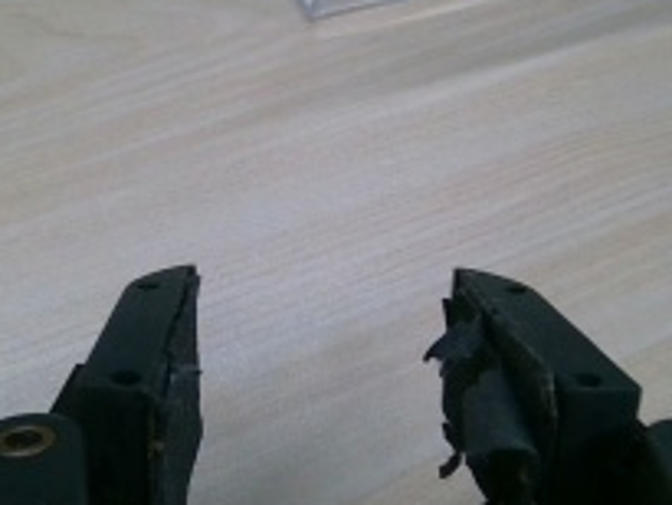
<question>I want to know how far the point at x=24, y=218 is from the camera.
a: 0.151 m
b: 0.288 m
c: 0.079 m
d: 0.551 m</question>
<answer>a</answer>
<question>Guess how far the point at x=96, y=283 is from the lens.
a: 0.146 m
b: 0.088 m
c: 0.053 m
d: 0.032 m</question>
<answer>a</answer>
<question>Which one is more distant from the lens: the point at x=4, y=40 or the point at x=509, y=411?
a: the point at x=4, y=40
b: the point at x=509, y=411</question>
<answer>a</answer>
